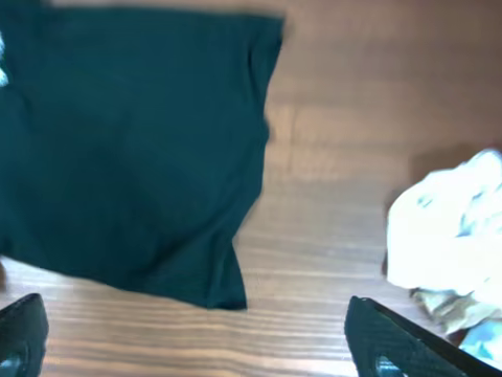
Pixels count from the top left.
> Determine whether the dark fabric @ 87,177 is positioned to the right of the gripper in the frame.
Nope.
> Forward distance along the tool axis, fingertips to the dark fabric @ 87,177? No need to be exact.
36 centimetres.
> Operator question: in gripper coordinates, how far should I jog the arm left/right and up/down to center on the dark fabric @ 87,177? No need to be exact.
Left by 16 centimetres, down by 11 centimetres.
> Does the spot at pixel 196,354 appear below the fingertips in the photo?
Yep.
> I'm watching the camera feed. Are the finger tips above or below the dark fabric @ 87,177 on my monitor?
Below.
